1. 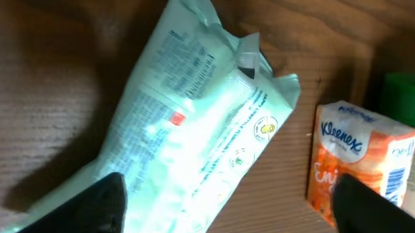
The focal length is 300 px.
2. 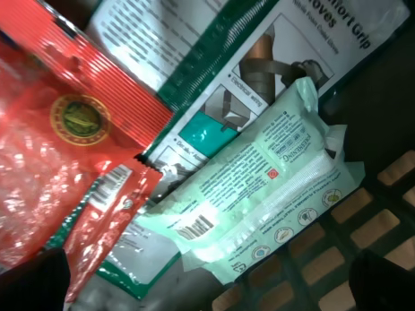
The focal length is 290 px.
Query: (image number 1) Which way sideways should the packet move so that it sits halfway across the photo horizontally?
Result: left
